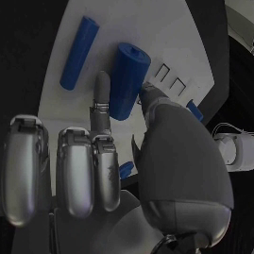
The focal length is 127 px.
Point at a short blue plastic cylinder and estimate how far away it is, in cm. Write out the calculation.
Location: (127, 80)
Endpoints: (111, 78), (141, 86)
Apparent span = √((141 - 111)² + (86 - 78)²) = 31 px
Real span ≈ 2.9 cm
Distance = focal length · real span / apparent span = 127 · 2.9 / 31 = 11.9 cm
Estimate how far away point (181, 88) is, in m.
0.186
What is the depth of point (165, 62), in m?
0.161
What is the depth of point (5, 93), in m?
0.087
